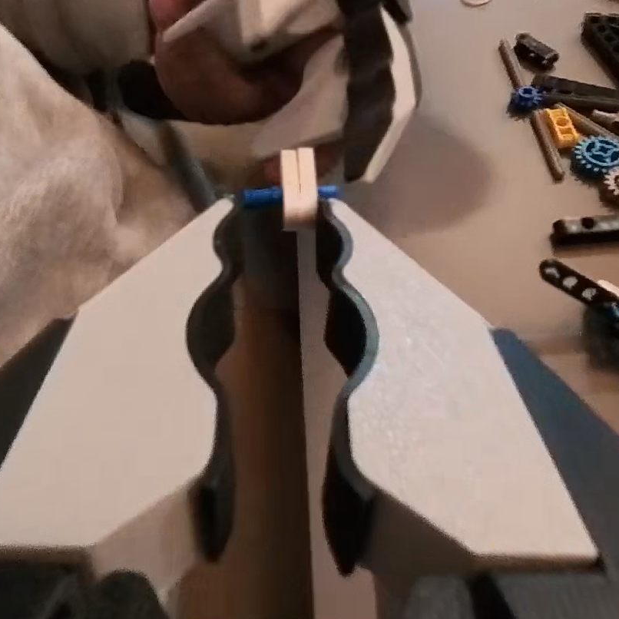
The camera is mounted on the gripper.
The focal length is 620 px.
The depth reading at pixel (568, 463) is 76mm.
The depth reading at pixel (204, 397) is 82mm.
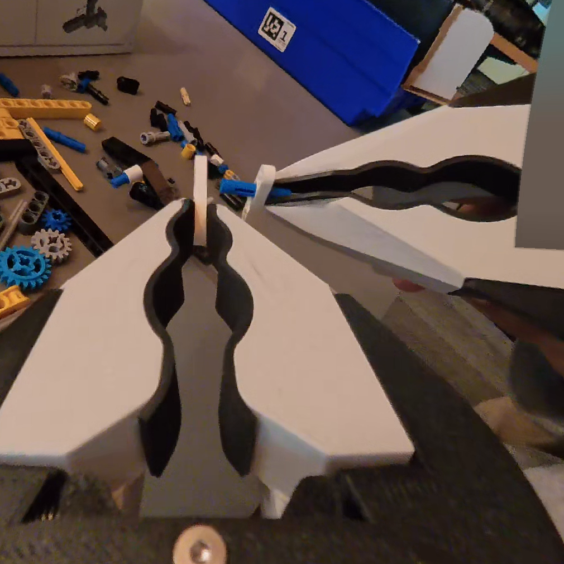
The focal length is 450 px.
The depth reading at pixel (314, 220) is 149mm.
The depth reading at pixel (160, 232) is 110mm.
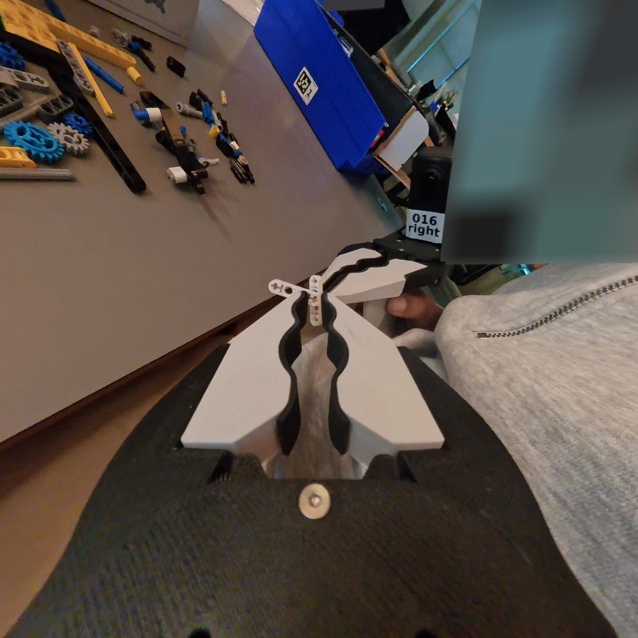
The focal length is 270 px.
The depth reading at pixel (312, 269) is 288mm.
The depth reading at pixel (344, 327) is 105mm.
